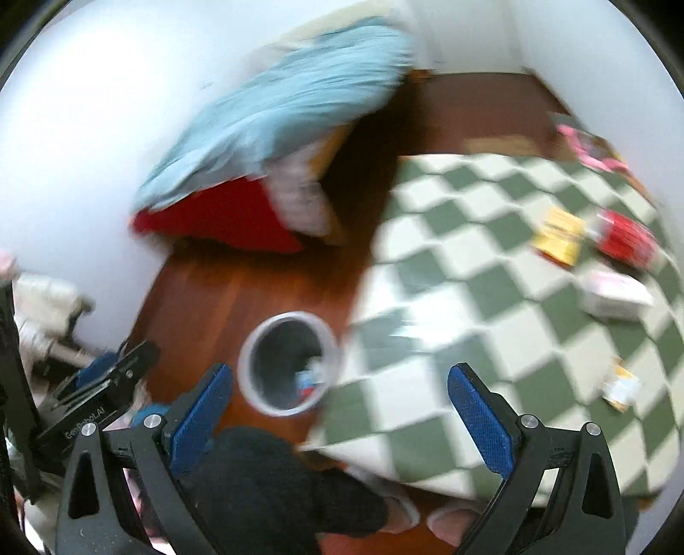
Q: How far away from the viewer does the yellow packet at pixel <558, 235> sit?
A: roughly 273 mm
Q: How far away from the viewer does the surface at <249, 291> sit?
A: roughly 1155 mm
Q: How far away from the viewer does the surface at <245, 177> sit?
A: roughly 748 mm
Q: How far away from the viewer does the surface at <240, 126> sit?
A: roughly 597 mm
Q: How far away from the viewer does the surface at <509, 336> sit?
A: roughly 265 mm
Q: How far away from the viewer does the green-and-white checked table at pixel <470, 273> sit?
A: roughly 325 mm
